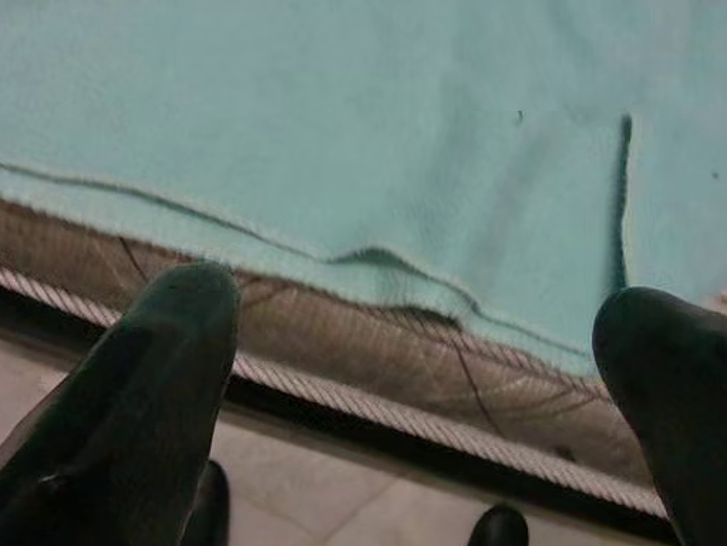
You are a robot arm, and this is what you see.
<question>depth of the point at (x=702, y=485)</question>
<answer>About 2.8 in</answer>
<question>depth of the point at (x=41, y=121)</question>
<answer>About 8.5 in</answer>
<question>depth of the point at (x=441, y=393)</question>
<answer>About 10.7 in</answer>
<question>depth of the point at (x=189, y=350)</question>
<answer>About 3.0 in</answer>
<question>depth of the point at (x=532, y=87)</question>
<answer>About 10.5 in</answer>
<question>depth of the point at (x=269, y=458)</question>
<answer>About 26.2 in</answer>
